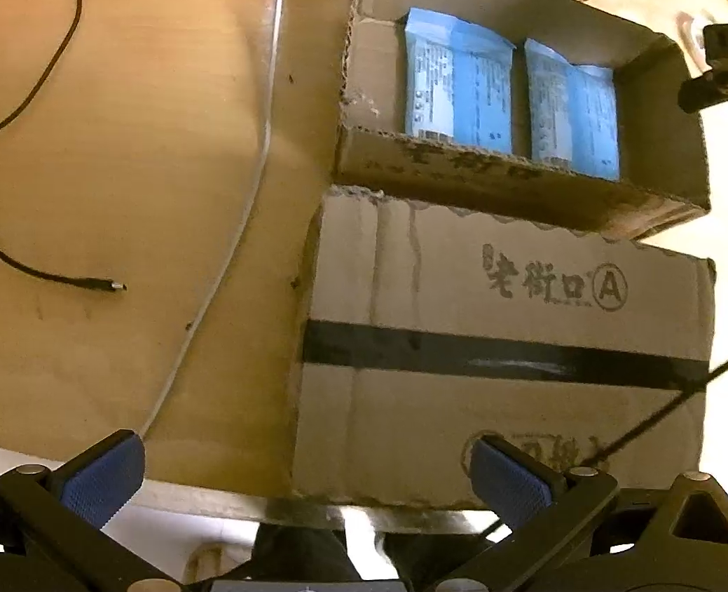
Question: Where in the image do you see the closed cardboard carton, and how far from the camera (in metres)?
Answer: (499, 301), 0.216 m

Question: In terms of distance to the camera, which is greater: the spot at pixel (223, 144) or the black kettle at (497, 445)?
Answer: Not in frame

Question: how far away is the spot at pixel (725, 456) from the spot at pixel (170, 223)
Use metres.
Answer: ~0.435 m

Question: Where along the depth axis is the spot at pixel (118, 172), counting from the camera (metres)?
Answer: ~0.277 m

